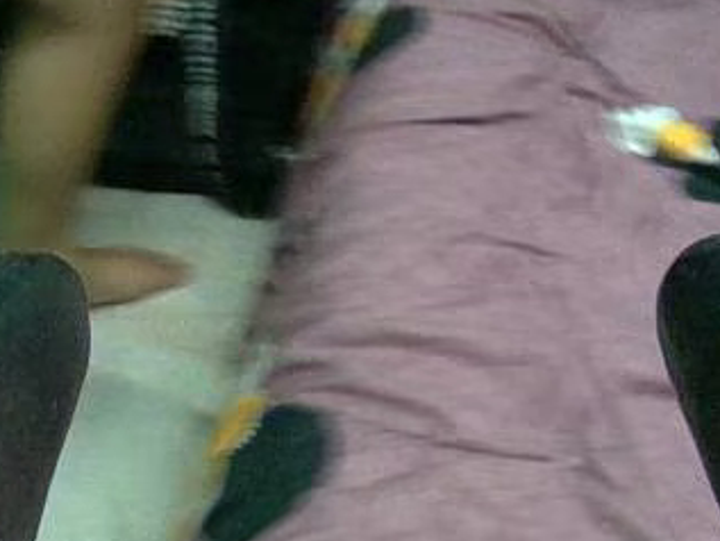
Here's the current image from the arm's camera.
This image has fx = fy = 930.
Prompt: Need depth of the surface at (x=210, y=123) from the camera. [cm] Leave out the unit.
Response: 112.3

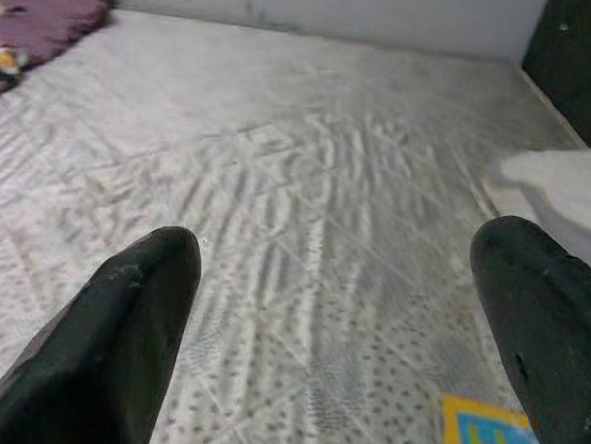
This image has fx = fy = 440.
Prompt: Need depth of the surface at (x=326, y=277) from the camera. [cm] Leave out the unit.
Response: 56.7

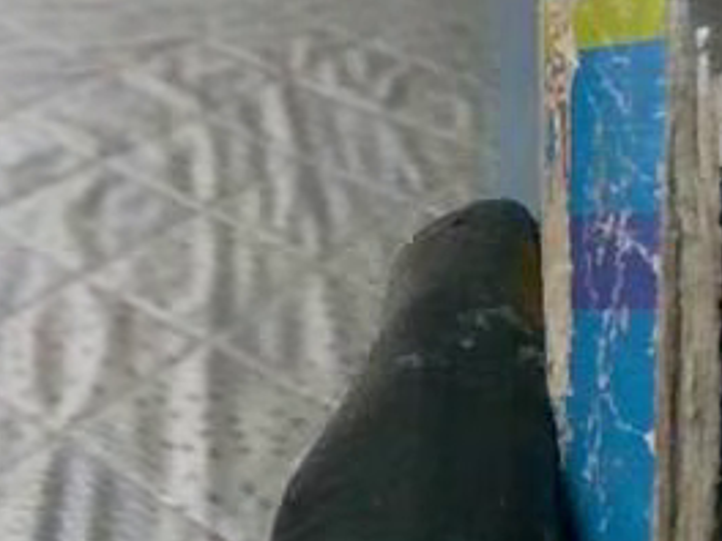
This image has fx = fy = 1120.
Prompt: Need depth of the surface at (x=91, y=353) from the camera. [cm] Leave out the unit.
Response: 62.9

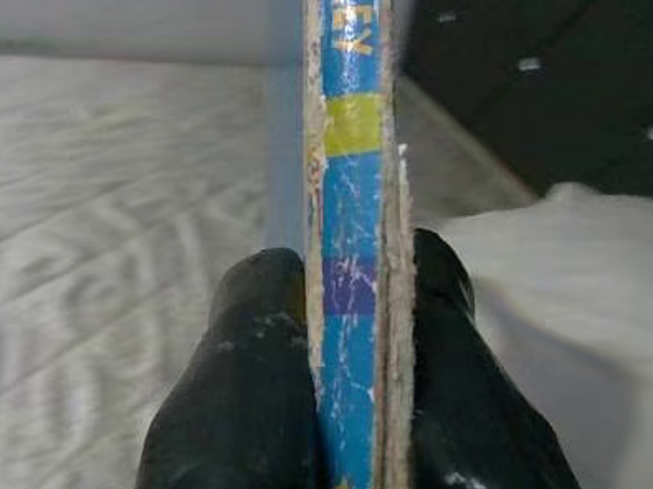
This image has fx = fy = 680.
Prompt: Need depth of the surface at (x=144, y=374) from the camera. [cm] Leave out the unit.
Response: 57.9

